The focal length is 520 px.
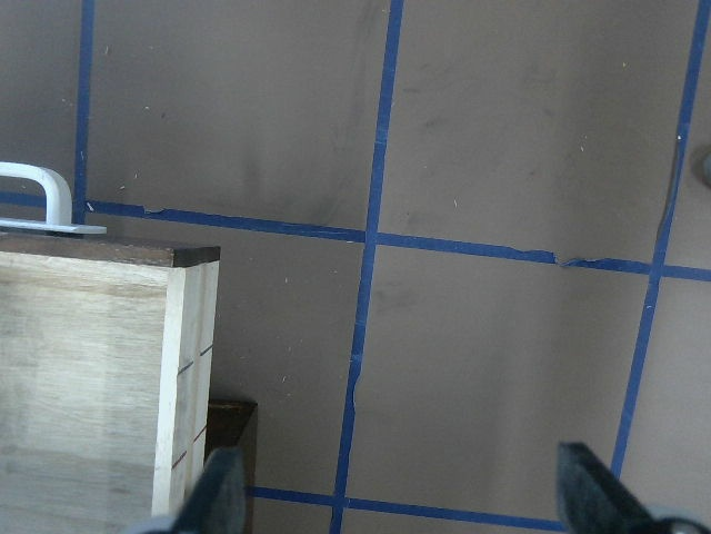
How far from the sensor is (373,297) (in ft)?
1.430

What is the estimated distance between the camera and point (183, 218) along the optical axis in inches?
16.91

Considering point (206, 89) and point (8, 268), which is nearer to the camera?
point (8, 268)

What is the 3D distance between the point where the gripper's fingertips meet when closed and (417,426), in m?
0.305

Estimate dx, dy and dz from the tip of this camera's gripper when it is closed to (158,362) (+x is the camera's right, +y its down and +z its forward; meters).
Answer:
(-0.135, 0.000, 0.158)

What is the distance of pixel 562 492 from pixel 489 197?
0.309 meters

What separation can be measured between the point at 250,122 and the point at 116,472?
0.271 m

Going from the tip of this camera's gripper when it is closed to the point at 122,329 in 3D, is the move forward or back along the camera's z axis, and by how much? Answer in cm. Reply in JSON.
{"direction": "forward", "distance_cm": 15.7}

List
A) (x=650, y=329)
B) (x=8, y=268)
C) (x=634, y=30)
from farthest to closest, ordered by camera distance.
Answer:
(x=650, y=329) > (x=634, y=30) > (x=8, y=268)

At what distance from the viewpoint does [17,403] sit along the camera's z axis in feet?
1.055

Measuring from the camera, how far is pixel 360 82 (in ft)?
1.345

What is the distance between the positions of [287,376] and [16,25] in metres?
0.360

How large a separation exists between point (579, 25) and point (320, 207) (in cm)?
24.7

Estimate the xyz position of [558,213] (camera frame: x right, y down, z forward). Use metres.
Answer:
(0.165, -0.046, 0.422)

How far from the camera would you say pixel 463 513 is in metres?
0.463

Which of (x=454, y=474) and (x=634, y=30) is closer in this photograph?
(x=634, y=30)

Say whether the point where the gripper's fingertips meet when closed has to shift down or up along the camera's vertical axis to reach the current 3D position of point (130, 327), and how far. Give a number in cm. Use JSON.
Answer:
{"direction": "up", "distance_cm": 2.2}

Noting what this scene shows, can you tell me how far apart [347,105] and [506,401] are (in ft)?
0.929

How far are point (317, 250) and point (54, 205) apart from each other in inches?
7.98

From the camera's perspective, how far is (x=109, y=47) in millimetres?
410

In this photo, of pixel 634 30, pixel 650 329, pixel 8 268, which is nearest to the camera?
pixel 8 268

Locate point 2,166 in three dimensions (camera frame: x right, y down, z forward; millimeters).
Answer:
(-198, -57, 286)

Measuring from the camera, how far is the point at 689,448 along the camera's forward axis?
449 mm

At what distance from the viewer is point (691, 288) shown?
1.405 feet

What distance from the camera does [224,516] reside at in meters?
0.125

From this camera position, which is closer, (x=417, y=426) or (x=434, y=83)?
(x=434, y=83)

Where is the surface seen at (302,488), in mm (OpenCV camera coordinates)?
(-49, 198, 463)
